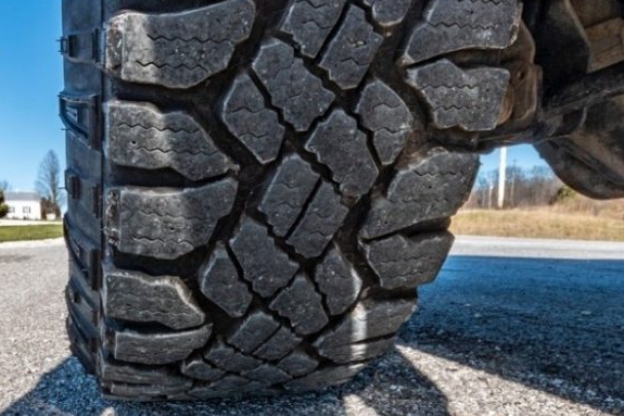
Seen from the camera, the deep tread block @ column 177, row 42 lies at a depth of 35.6 cm.
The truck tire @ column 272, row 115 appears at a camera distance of 37.2 cm.
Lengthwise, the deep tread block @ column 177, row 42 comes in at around 8.5 cm.
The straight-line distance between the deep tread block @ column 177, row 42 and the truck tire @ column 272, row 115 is 6.9 cm.
